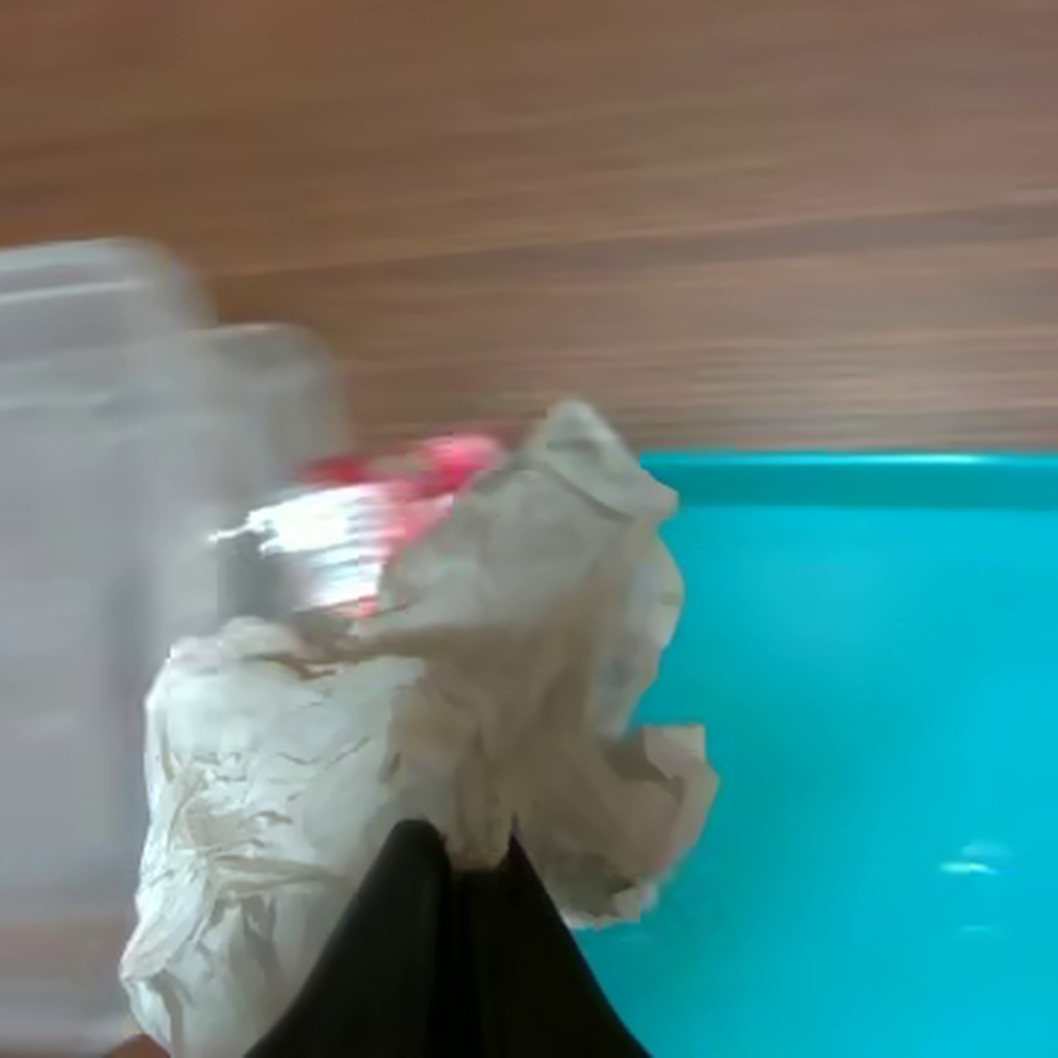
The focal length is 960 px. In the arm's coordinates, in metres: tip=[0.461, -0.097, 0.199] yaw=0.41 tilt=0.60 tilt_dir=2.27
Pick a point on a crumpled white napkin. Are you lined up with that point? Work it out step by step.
Crumpled white napkin: pixel (427, 706)
Spot straight below the gripper: (576, 715)
Offset right in the image ≈ -0.007 m
Offset up in the image ≈ 0.014 m
Image right, in the arm's axes = (cos(yaw), sin(yaw)) = (cos(0.41), sin(0.41)) = (0.917, 0.399)
Image up, in the arm's axes = (-sin(yaw), cos(yaw)) = (-0.399, 0.917)
Move = offset right · image right + offset up · image up = -0.007 · (0.917, 0.399) + 0.014 · (-0.399, 0.917) = (-0.012, 0.010) m
New position = tip + move = (0.461, -0.097) + (-0.012, 0.010) = (0.449, -0.087) m
Distance to move = √((-0.012)² + 0.010²) = 0.016 m
Lined up (within 0.02 m)? 0.016 < 0.02, so yes
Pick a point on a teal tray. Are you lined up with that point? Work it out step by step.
Teal tray: pixel (1041, 733)
Spot straight below the gripper: (576, 715)
Offset right in the image ≈ 0.130 m
Offset up in the image ≈ -0.002 m
Image right, in the arm's axes = (cos(yaw), sin(yaw)) = (cos(0.41), sin(0.41)) = (0.917, 0.399)
Image up, in the arm's axes = (-sin(yaw), cos(yaw)) = (-0.399, 0.917)
Move = offset right · image right + offset up · image up = 0.130 · (0.917, 0.399) + (-0.002) · (-0.399, 0.917) = (0.120, 0.050) m
New position = tip + move = (0.461, -0.097) + (0.120, 0.050) = (0.581, -0.047) m
Distance to move = √(0.120² + 0.050²) = 0.130 m
Lined up (within 0.02 m)? 0.130 ≥ 0.02, so no
